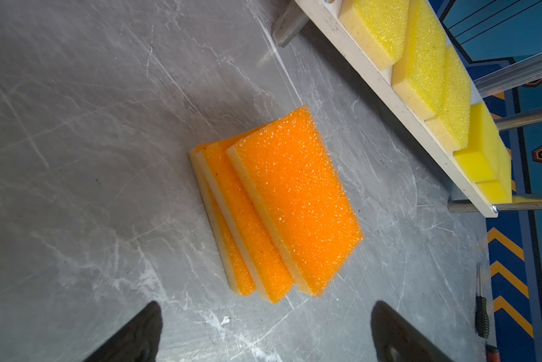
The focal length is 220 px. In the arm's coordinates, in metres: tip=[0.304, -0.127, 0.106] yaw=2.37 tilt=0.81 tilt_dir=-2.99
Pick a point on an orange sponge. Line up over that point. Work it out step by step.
Orange sponge: pixel (272, 277)
Going straight down, the gripper lands at: (200, 275)
Offset right in the picture: about 0.039 m
Offset up in the picture: about 0.002 m
Picture right, in the arm's axes = (cos(yaw), sin(yaw)) = (cos(2.37), sin(2.37)) = (-0.717, 0.697)
Picture up, in the arm's axes = (-sin(yaw), cos(yaw)) = (-0.697, -0.717)
Move = offset right * picture right + offset up * picture up = 0.039 * (-0.717, 0.697) + 0.002 * (-0.697, -0.717) = (-0.029, 0.026) m
New position = tip + move = (0.304, -0.127) + (-0.029, 0.026) = (0.275, -0.101) m
Length of the move = sqrt((-0.029)^2 + 0.026^2) = 0.039 m
Lined up to begin with (within 0.02 m)? 0.039 >= 0.02, so no
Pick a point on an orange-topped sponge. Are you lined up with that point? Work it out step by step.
Orange-topped sponge: pixel (280, 159)
Going straight down, the gripper lands at: (200, 275)
Offset right in the picture: about 0.031 m
Offset up in the picture: about 0.078 m
Picture right, in the arm's axes = (cos(yaw), sin(yaw)) = (cos(2.37), sin(2.37)) = (-0.717, 0.697)
Picture up, in the arm's axes = (-sin(yaw), cos(yaw)) = (-0.697, -0.717)
Move = offset right * picture right + offset up * picture up = 0.031 * (-0.717, 0.697) + 0.078 * (-0.697, -0.717) = (-0.077, -0.034) m
New position = tip + move = (0.304, -0.127) + (-0.077, -0.034) = (0.227, -0.161) m
Length of the move = sqrt((-0.077)^2 + (-0.034)^2) = 0.084 m
Lined up (within 0.02 m)? 0.084 >= 0.02, so no
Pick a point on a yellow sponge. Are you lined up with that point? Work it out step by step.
Yellow sponge: pixel (373, 20)
Going straight down, the gripper lands at: (200, 275)
Offset right in the picture: about 0.116 m
Offset up in the picture: about 0.202 m
Picture right, in the arm's axes = (cos(yaw), sin(yaw)) = (cos(2.37), sin(2.37)) = (-0.717, 0.697)
Picture up, in the arm's axes = (-sin(yaw), cos(yaw)) = (-0.697, -0.717)
Move = offset right * picture right + offset up * picture up = 0.116 * (-0.717, 0.697) + 0.202 * (-0.697, -0.717) = (-0.224, -0.064) m
New position = tip + move = (0.304, -0.127) + (-0.224, -0.064) = (0.080, -0.191) m
Length of the move = sqrt((-0.224)^2 + (-0.064)^2) = 0.233 m
Lined up (within 0.02 m)? 0.233 >= 0.02, so no
